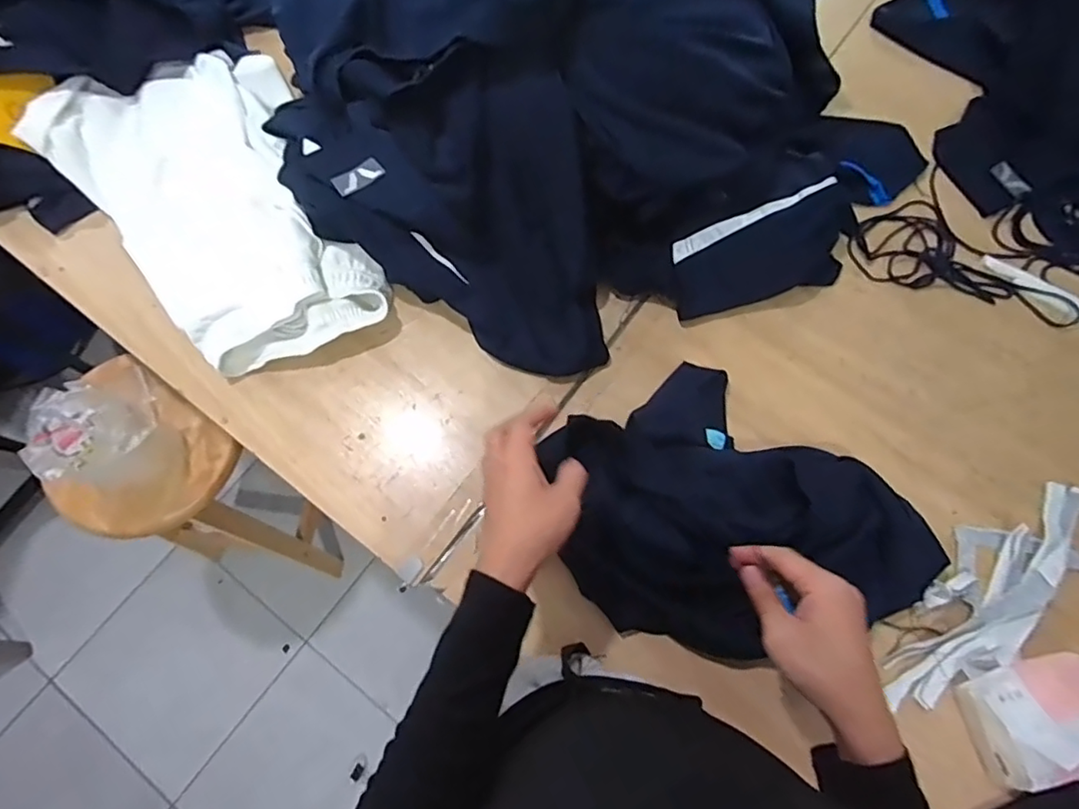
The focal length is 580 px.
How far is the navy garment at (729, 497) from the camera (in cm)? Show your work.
Edge pixels: (579, 591), (861, 461)
Physical span: about 33.1 cm
Span in the image = sqrt((861 - 579)^2 + (591 - 461)^2) = 311 px
Distance from the camera = focal length * physical span / span in the image = 580 * 33.1 / 311 = 61.7 cm
